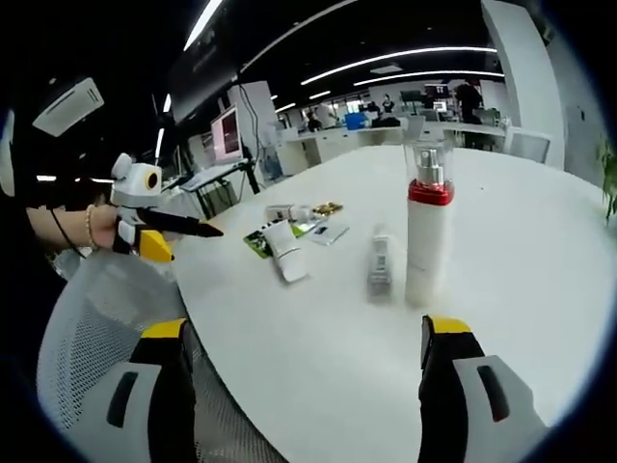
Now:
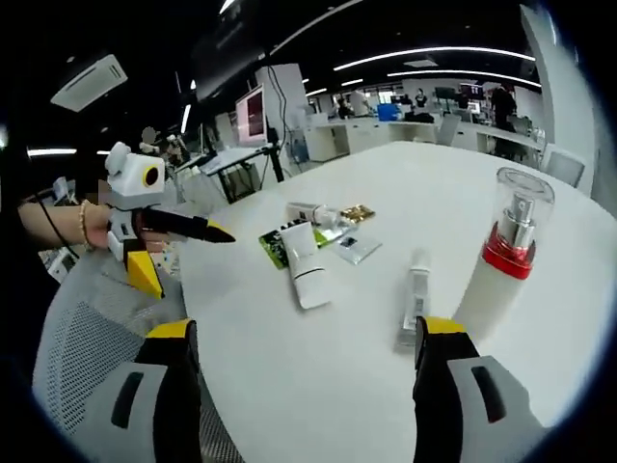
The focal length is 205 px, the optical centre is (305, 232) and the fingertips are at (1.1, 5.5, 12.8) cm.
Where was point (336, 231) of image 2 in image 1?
[310, 224]
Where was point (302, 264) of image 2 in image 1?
[283, 247]
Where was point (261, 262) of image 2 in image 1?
[247, 256]
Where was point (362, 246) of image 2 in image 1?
[332, 231]
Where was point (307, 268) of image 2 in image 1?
[287, 249]
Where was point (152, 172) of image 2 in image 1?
[153, 176]
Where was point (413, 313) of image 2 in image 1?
[376, 266]
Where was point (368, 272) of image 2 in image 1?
[339, 249]
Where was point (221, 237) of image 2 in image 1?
[211, 232]
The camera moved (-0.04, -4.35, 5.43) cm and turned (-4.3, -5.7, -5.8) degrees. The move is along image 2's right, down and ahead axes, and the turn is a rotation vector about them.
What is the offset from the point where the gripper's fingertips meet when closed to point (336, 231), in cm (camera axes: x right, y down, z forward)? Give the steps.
Same point in image 1: (310, 224)
Lens distortion: small
Without the rotation = (310, 224) rotated by (4.3, 5.7, 5.8) degrees = (332, 210)
Shift in y = 210 − 231 = -21 px
Pixels from centre = 210 − 232 = -22 px
Depth = (focal length × move down − pixels from centre × move ahead) ÷ shift = (205 × (-4.35) − (-22) × 5.43) ÷ (-21) = (-891.75 − (-119.46)) ÷ (-21) = -772.29 ÷ (-21) = 36.8 cm
Right of the camera ≈ 5.7 cm
Down from the camera ≈ -0.1 cm
Offset = (right, down, depth) − fingertips = (5.7, -0.1, 36.8) − (1.1, 5.5, 12.8) = (4.6, -5.6, 24.0) cm
If I closed now, would that point be between the fingertips? no
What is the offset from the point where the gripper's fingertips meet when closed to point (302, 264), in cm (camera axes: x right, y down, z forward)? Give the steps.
Same point in image 1: (283, 247)
Lens distortion: small
Without the rotation = (283, 247) rotated by (4.3, 5.7, 5.8) degrees = (303, 230)
Shift in y = 230 − 264 = -34 px
Pixels from centre = 230 − 232 = -2 px
Depth = (focal length × move down − pixels from centre × move ahead) ÷ shift = (205 × (-4.35) − (-2) × 5.43) ÷ (-34) = (-891.75 − (-10.86)) ÷ (-34) = -880.89 ÷ (-34) = 25.9 cm
Right of the camera = (x − centre x) × depth ÷ focal length = (302 − 305) × 25.9 ÷ 205 = -0.4 cm
Down from the camera = (y − centre y) × depth ÷ focal length = (264 − 232) × 25.9 ÷ 205 = 4.0 cm
Offset = (right, down, depth) − fingertips = (-0.4, 4.0, 25.9) − (1.1, 5.5, 12.8) = (-1.5, -1.5, 13.1) cm
If I closed now, would that point be between the fingertips? no
